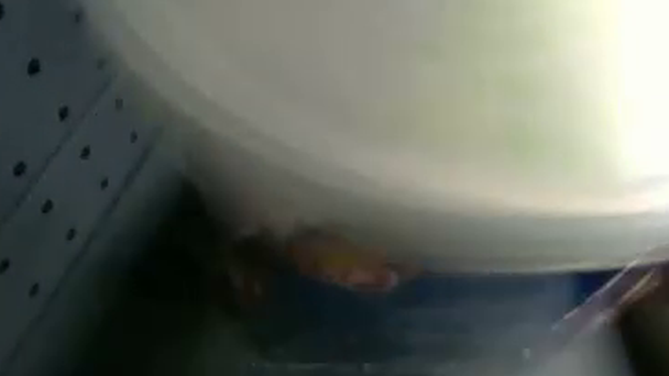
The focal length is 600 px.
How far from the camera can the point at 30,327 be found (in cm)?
24.0

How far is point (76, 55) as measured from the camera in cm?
22.1

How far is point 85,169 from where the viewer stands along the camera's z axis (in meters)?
0.242

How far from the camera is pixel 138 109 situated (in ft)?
0.874

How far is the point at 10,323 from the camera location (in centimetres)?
23.0

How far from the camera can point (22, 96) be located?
203mm

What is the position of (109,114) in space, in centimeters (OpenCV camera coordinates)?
(-9.2, -3.0, 24.8)

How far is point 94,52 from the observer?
230 mm

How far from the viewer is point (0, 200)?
0.685 ft

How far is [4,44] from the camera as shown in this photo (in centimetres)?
18.9
